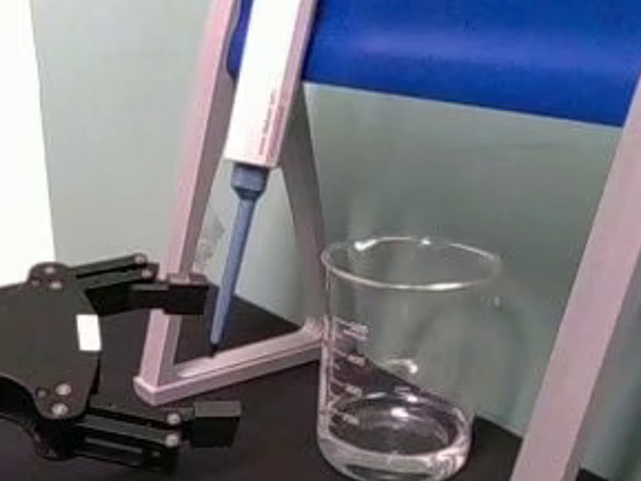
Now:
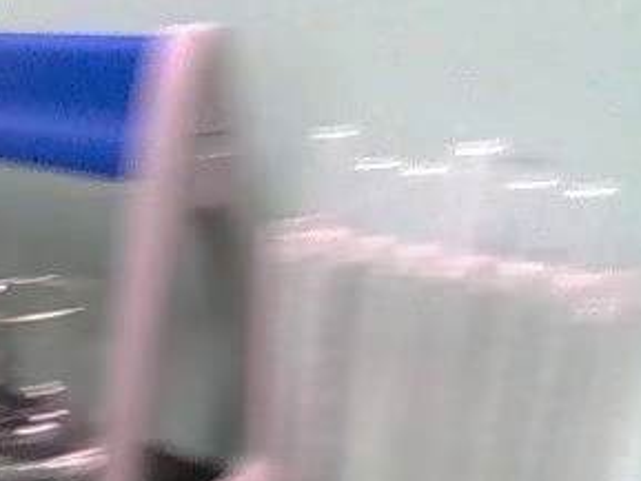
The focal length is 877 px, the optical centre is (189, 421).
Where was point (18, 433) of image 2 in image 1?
[392, 414]
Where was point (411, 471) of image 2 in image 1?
out of view
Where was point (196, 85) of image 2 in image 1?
out of view
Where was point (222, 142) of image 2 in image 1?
out of view
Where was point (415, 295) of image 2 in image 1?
out of view
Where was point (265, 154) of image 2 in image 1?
out of view
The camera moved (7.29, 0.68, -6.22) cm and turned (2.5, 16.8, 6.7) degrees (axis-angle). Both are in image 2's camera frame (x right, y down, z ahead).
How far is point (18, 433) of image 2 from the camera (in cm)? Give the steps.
Same point in image 1: (392, 414)
Lens distortion: small
Corrected for the turn = (392, 414) rotated by (-2.5, -16.8, -6.7) degrees = (132, 444)
Shift in x = 132 - 18 = 114 px
Pixels from centre = 132 - 189 = -57 px
Depth = (focal length * move right - pixels from centre * move ahead) / shift = (877 * 7.29 - (-57) * (-6.22)) / 114 = (6393.33 - 354.54) / 114 = 6038.79 / 114 = 53.0 cm
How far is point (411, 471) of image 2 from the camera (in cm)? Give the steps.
Same point in image 1: out of view, so can't triangulate
Estimated depth ~ 48.6 cm
